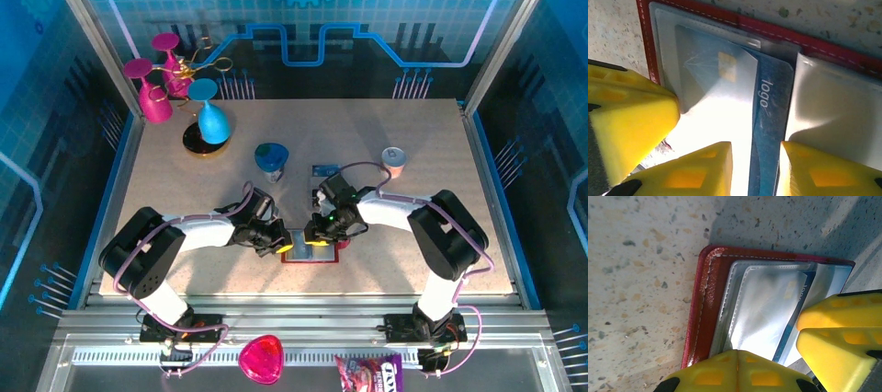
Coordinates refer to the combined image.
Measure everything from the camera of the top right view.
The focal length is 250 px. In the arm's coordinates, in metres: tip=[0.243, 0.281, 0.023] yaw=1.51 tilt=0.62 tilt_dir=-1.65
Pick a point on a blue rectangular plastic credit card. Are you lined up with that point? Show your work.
Blue rectangular plastic credit card: at (769, 97)
Spot straight below the gripper: (768, 140)
Error right in the picture ≈ 0.001 m
Error up in the picture ≈ 0.021 m
Picture right, in the arm's axes = (cos(yaw), sin(yaw)) = (cos(1.51), sin(1.51)) = (0.061, 0.998)
Picture up, in the arm's axes = (-sin(yaw), cos(yaw)) = (-0.998, 0.061)
Move = error right · picture right + error up · picture up = 0.001 · (0.061, 0.998) + 0.021 · (-0.998, 0.061) = (-0.021, 0.002) m
New position = tip + move = (0.243, 0.281) + (-0.021, 0.002) = (0.222, 0.283) m
Distance to move = √((-0.021)² + 0.002²) = 0.021 m
Lined up (within 0.02 m)? 0.021 ≥ 0.02, so no
